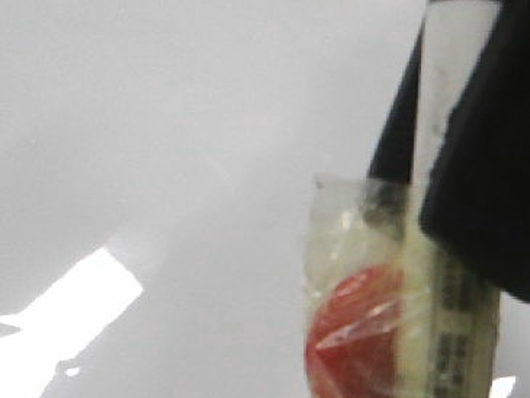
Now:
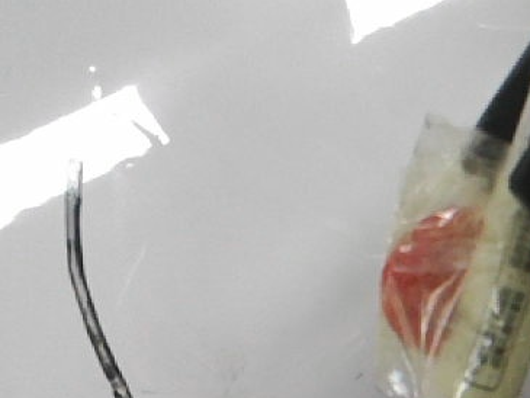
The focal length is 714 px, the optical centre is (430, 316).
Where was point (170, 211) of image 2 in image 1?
[56, 395]
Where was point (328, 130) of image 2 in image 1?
[203, 262]
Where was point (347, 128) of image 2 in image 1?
[222, 255]
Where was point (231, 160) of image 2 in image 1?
[109, 325]
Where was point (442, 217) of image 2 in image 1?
moved
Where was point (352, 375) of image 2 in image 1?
out of view
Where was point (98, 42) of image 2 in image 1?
out of view
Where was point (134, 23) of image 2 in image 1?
out of view
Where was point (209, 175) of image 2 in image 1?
[89, 346]
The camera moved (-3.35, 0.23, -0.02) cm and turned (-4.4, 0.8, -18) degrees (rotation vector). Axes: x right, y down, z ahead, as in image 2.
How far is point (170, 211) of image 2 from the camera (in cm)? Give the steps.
Same point in image 1: (56, 395)
Lens distortion: small
Corrected for the turn = (56, 395) rotated by (4.4, -0.8, 18) degrees = (45, 219)
Shift in x = 45 - 170 = -125 px
Pixels from centre = 45 - 430 = -385 px
Depth = (focal length × move right - pixels from centre × move ahead) / shift = (714 × (-3.35) - (-385) × (-0.02)) / (-125) = (-2391.9 - 7.7) / (-125) = -2399.6 / (-125) = 19.2 cm
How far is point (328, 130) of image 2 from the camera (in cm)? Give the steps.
Same point in image 1: (203, 262)
Lens distortion: small
Corrected for the turn = (203, 262) rotated by (4.4, -0.8, 18) degrees = (226, 136)
Shift in x = 226 - 328 = -102 px
Pixels from centre = 226 - 430 = -204 px
Depth = (focal length × move right - pixels from centre × move ahead) / shift = (714 × (-3.35) - (-204) × (-0.02)) / (-102) = (-2391.9 - 4.08) / (-102) = -2395.98 / (-102) = 23.5 cm
